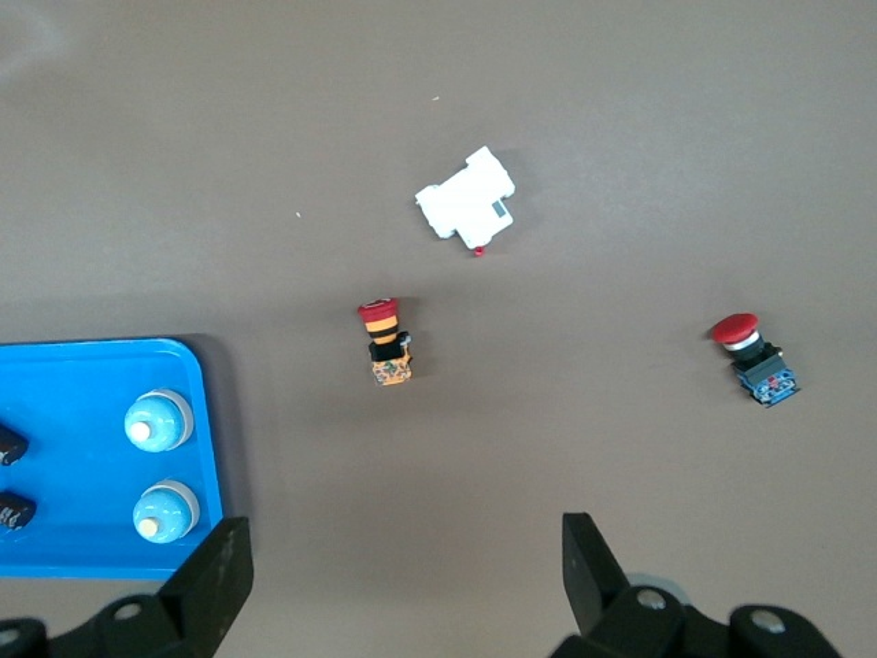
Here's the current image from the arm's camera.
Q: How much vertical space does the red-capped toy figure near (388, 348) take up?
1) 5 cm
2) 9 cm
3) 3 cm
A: 3)
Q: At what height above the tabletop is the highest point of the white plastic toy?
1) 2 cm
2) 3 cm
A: 2)
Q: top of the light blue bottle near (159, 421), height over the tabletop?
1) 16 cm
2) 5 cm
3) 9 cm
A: 2)
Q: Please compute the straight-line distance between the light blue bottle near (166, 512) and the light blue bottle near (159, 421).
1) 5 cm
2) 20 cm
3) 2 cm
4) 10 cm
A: 4)
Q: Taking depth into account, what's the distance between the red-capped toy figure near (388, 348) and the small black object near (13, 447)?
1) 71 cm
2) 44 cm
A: 2)
